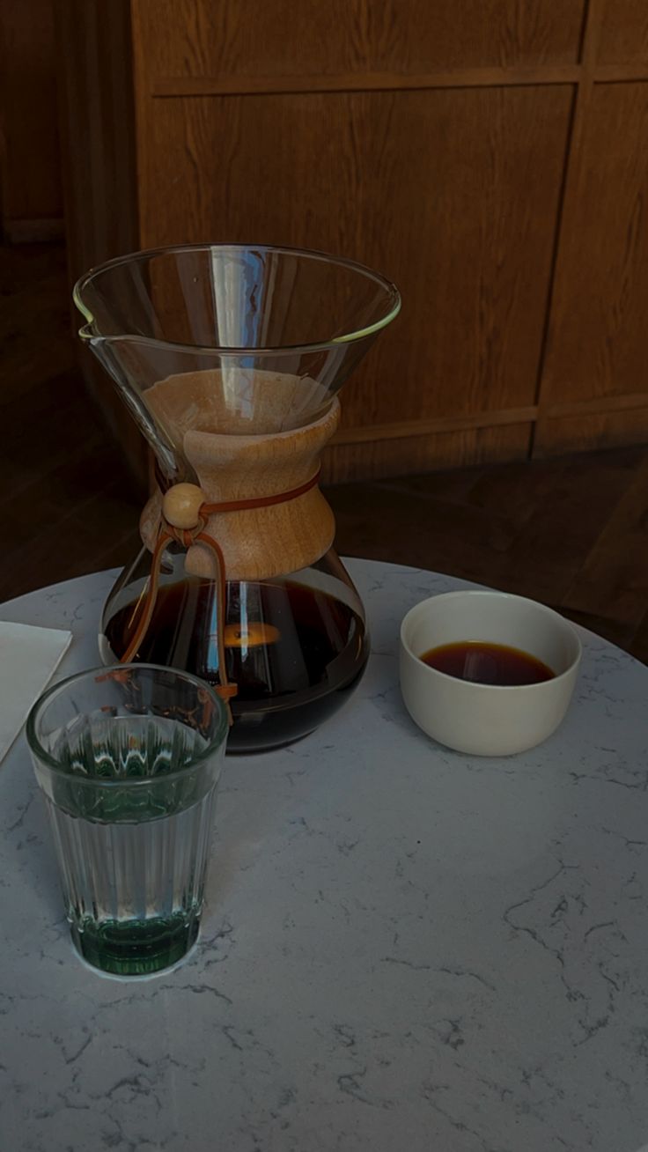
Check which is bigger: the chemex coffee maker or the drinking glass.

the chemex coffee maker

Before I do anything, I need to know how wide the white ceramic cup is.

7.8 centimetres

Let me know whether the drinking glass exceeds 13 centimetres in width. (Y/N)

N

Estimate the distance from the camera to the white ceramic cup.

85.8 centimetres

